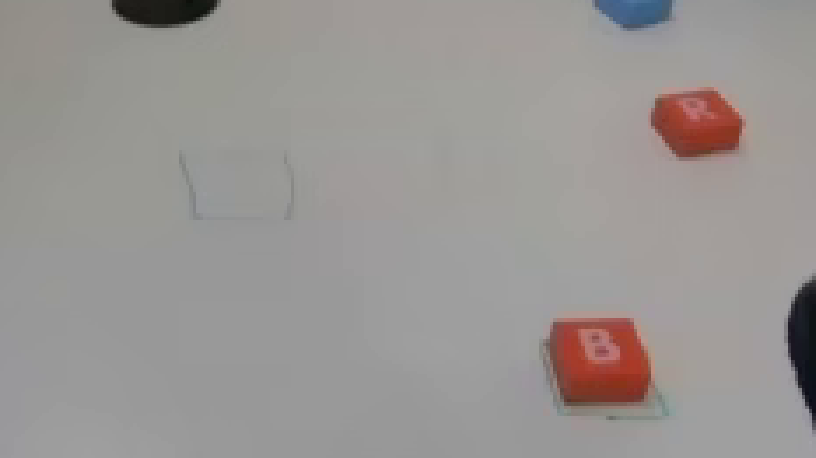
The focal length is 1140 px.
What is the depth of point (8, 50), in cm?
58.9
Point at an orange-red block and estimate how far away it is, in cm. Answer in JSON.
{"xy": [698, 124], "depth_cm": 51.2}
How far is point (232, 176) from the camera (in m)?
0.510
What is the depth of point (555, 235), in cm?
47.8
